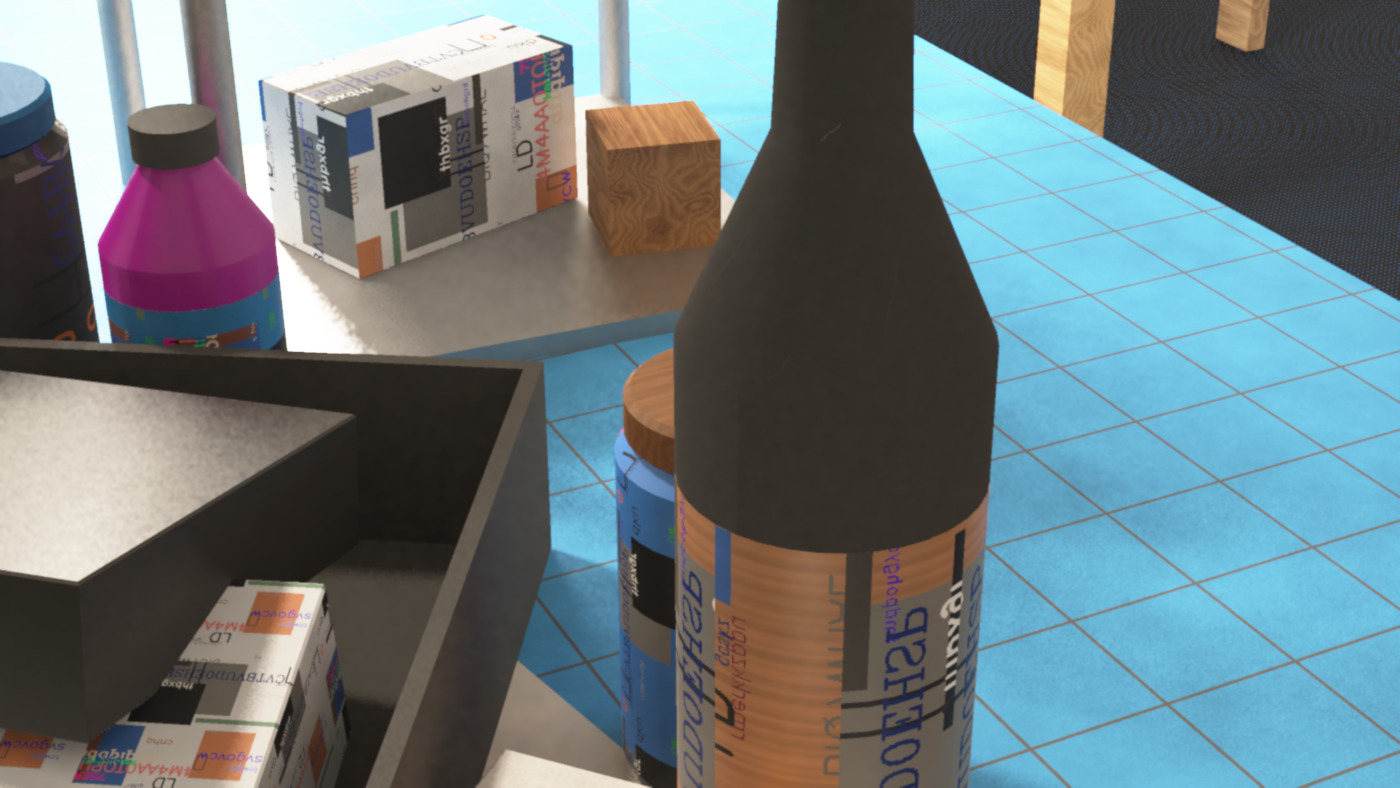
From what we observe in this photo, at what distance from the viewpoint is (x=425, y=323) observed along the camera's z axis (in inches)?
35.57

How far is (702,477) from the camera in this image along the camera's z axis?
49.1 centimetres

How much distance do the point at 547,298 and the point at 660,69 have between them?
0.326 meters

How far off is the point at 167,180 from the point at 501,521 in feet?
0.588

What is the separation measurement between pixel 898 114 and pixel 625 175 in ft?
1.617

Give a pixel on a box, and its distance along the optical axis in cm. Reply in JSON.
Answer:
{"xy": [419, 142], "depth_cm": 94.0}

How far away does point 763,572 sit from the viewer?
19.25 inches

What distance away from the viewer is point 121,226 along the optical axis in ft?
2.419

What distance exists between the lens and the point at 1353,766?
0.653 m

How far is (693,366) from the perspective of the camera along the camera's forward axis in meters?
0.483

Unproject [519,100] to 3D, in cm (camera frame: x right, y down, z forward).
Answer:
(-8.3, -13.4, 97.4)

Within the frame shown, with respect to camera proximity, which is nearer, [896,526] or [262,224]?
[896,526]

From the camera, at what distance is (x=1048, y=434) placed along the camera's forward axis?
2.748 ft

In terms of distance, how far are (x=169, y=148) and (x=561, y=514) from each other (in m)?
0.192

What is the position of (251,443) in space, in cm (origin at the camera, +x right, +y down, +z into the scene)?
(-13.1, 1.4, 62.4)

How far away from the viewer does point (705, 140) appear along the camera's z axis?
948 millimetres

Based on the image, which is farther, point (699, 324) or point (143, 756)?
point (143, 756)

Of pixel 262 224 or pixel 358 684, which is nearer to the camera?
pixel 358 684
